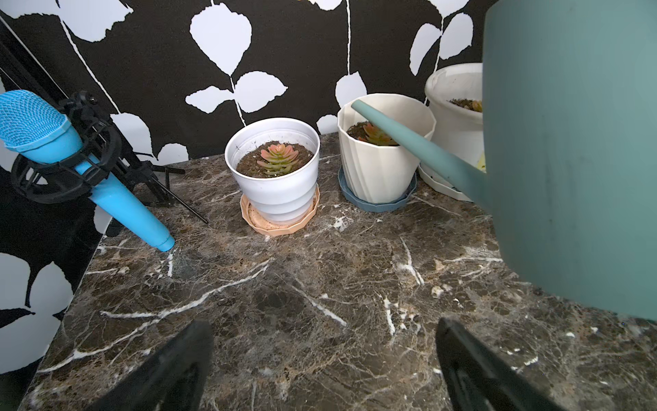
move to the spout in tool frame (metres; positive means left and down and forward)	[-0.117, -0.018, 0.129]
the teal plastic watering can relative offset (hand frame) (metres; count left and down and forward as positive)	[-0.125, -0.038, 0.045]
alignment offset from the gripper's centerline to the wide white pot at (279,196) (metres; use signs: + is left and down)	[0.056, 0.044]
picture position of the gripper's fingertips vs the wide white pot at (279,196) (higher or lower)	lower
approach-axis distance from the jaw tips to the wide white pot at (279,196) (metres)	0.208
